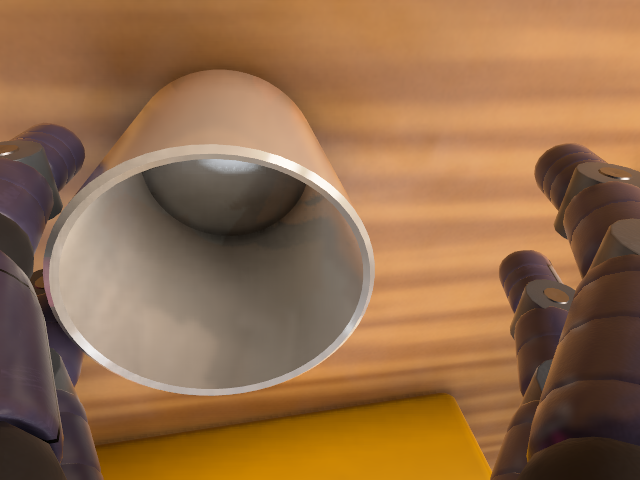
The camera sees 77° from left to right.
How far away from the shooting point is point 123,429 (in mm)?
295

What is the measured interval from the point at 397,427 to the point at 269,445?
0.318ft

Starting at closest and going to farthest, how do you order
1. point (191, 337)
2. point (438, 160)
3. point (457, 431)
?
point (191, 337) < point (438, 160) < point (457, 431)

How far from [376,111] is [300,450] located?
23.9 cm

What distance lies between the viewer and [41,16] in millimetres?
154

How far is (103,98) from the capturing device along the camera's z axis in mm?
173

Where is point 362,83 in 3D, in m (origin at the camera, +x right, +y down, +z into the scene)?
(0.020, -0.073, 0.188)

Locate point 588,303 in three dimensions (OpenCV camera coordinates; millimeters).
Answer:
(46, 11, 70)

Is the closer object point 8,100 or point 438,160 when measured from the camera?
point 8,100

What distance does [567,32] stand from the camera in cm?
19.2

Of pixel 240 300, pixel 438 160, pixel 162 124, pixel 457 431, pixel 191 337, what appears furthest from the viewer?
pixel 457 431

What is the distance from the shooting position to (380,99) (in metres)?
0.194

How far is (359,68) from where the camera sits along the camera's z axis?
0.605ft

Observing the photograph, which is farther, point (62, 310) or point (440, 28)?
point (440, 28)

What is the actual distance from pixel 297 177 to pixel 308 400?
256 mm

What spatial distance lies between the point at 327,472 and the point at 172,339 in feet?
0.628

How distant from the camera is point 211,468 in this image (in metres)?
0.282

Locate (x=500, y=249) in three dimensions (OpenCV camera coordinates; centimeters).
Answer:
(11.6, 0.6, 26.1)

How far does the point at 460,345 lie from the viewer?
308mm

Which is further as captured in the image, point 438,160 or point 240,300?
point 438,160

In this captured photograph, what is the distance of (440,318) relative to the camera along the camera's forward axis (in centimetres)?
28.8

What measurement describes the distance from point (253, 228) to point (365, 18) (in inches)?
4.42

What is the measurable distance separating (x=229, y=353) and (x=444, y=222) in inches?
5.93
